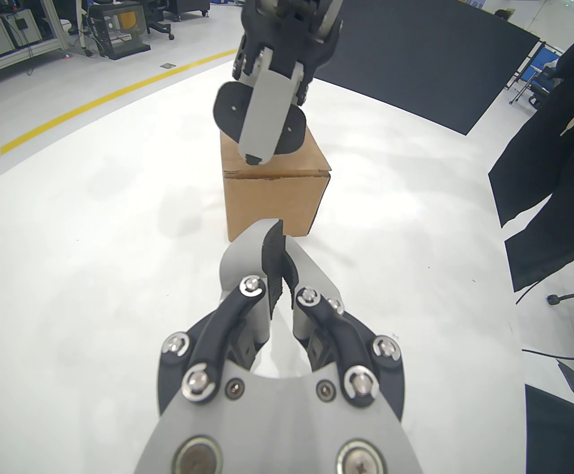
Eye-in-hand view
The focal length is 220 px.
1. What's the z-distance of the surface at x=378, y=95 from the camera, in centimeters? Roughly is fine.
91cm
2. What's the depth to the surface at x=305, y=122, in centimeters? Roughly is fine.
14cm
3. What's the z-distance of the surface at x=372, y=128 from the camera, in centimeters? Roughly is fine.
39cm
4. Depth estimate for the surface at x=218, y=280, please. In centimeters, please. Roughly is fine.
19cm
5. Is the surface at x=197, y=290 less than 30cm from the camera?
yes
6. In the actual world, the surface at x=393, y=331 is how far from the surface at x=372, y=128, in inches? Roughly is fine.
14in
